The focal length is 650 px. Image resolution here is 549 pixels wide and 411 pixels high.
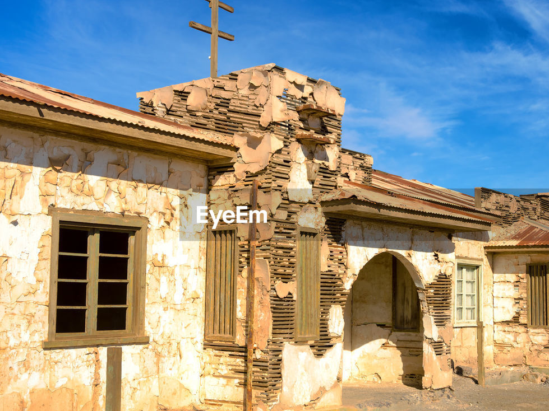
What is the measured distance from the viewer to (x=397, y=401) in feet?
32.8

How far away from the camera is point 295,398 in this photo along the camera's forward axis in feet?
26.8

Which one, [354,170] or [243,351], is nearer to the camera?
[243,351]

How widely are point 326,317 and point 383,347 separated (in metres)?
3.69

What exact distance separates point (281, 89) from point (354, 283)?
17.7 feet

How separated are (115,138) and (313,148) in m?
2.71

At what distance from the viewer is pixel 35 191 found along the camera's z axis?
22.7 feet

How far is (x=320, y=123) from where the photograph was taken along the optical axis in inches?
357

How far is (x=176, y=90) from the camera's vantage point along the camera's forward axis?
8.90 metres

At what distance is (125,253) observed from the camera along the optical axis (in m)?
9.14

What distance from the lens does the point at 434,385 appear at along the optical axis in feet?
35.8

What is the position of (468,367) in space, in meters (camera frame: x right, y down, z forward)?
(3.96, 3.31, 13.23)

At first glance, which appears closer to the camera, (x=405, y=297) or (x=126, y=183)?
(x=126, y=183)

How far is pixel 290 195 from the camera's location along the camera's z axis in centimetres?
843

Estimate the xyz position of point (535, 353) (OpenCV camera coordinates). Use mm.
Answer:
(5671, 3226, 14061)

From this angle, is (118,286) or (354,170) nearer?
(118,286)

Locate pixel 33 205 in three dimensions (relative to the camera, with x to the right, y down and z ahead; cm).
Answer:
(-252, 0, 687)

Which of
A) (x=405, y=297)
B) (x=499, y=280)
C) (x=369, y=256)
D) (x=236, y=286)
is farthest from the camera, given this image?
(x=499, y=280)

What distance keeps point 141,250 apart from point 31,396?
2.00 metres

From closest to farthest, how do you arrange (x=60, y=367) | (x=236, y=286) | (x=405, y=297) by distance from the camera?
1. (x=60, y=367)
2. (x=236, y=286)
3. (x=405, y=297)

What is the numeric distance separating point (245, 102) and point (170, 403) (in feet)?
12.9

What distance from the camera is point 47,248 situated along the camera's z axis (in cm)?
696

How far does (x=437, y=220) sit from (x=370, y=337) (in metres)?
3.08
